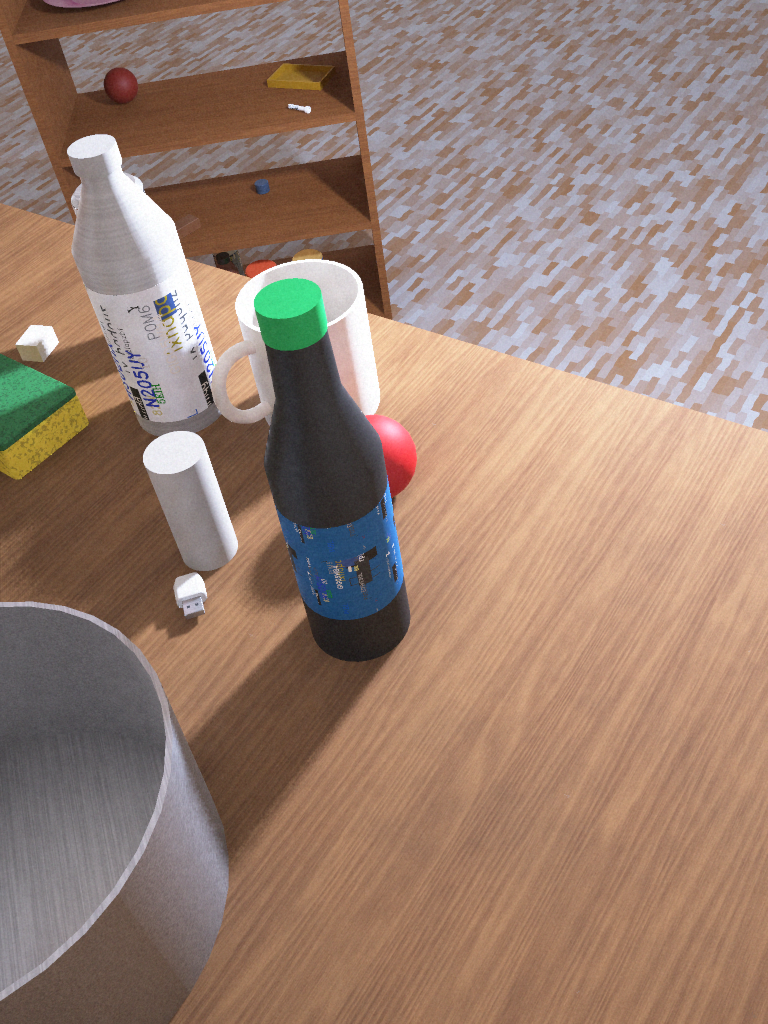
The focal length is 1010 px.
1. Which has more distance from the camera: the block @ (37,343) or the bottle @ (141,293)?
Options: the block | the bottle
the block
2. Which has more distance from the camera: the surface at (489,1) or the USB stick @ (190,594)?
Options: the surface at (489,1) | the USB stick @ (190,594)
the surface at (489,1)
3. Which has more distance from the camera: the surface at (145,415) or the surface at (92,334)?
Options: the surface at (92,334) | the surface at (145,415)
the surface at (92,334)
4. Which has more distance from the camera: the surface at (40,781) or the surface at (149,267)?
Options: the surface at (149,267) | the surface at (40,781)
the surface at (149,267)
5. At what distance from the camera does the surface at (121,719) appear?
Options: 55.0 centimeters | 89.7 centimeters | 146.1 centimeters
55.0 centimeters
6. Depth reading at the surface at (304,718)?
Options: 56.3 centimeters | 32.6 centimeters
56.3 centimeters
